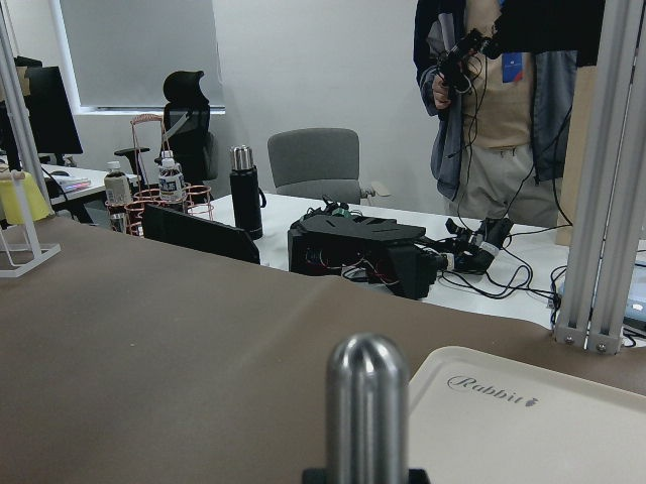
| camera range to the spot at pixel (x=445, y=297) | 89 cm |
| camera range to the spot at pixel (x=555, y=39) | 97 cm |
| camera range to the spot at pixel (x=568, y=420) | 44 cm |
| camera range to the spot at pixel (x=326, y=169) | 226 cm |
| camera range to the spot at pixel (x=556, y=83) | 137 cm |
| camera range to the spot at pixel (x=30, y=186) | 87 cm |
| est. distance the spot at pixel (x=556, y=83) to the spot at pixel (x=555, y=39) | 45 cm |
